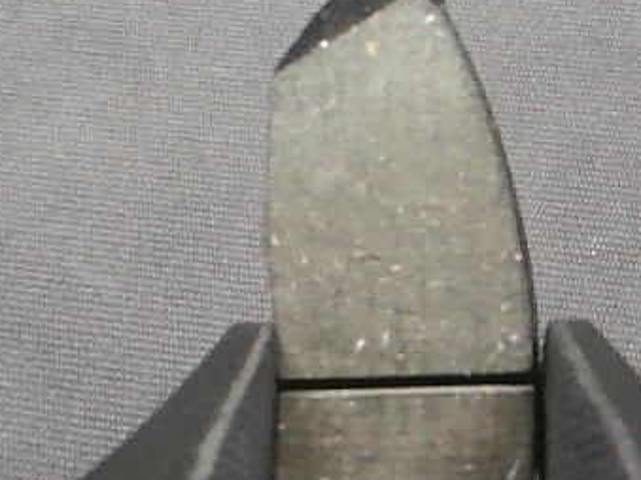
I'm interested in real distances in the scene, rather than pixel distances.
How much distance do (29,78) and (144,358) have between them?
114 mm

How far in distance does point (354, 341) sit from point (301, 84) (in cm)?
3.4

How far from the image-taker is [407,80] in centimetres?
11.8

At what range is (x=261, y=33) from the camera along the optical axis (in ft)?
1.085

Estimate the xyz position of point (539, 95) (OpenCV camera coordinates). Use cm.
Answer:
(7.3, -4.8, 30.5)

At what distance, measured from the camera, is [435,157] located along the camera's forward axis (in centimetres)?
11.8

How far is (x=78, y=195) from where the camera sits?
31.9cm

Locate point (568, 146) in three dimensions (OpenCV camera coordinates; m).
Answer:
(0.080, -0.030, 0.296)

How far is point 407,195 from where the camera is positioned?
0.118 metres

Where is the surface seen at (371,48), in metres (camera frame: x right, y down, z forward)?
(0.007, -0.025, 0.119)

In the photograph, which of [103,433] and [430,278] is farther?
[103,433]

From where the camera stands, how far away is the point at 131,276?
30.6 centimetres

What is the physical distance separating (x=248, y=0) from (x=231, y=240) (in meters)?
0.093

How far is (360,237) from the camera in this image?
0.389 feet

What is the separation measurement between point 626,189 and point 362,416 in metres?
0.195

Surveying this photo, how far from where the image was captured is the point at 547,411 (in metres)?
0.119

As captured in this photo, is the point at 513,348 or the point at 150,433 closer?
the point at 150,433

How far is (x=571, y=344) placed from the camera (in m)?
0.113

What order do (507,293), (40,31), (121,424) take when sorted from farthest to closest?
(40,31), (121,424), (507,293)

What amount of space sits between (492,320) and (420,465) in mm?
20

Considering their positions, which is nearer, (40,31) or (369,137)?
(369,137)

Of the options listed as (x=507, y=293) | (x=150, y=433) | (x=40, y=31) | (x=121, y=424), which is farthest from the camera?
(x=40, y=31)

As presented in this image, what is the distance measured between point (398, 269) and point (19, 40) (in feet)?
0.881
